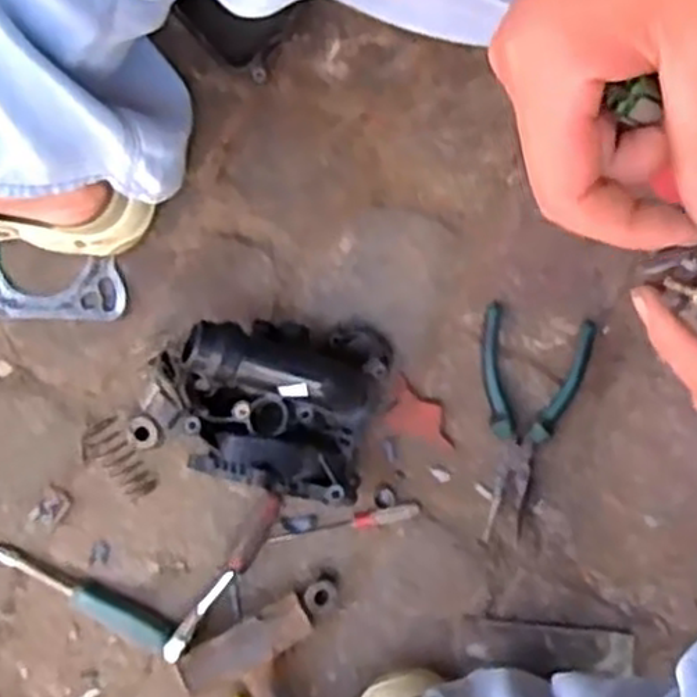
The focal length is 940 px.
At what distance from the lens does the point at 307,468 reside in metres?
0.71

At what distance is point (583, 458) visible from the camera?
2.458ft

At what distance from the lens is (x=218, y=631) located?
77.5 centimetres

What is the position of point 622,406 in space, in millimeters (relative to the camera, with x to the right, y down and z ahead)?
(220, 46, 739)

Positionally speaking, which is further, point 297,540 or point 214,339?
point 297,540

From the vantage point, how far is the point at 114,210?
749 mm

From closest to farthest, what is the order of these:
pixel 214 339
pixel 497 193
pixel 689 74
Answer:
pixel 689 74, pixel 214 339, pixel 497 193

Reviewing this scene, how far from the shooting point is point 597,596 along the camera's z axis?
0.76 meters

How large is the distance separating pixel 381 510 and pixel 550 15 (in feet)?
1.83

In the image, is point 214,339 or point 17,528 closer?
point 214,339

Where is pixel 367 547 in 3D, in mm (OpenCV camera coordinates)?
(18, 156, 770)

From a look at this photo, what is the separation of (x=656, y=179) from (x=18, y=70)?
1.291 feet

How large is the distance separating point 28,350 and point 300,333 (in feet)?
0.75

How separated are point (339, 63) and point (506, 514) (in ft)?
1.29

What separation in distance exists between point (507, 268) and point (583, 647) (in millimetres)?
305

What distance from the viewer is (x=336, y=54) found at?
2.489 ft

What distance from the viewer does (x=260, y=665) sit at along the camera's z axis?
74.0 cm

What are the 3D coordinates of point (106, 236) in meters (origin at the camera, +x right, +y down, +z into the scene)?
(-0.188, -0.091, 0.769)

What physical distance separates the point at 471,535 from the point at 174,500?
237 millimetres

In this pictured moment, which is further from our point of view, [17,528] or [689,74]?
[17,528]

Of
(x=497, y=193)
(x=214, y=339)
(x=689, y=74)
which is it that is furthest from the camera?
(x=497, y=193)

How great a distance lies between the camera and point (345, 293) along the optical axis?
777 mm

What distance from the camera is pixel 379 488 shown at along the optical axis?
2.517ft
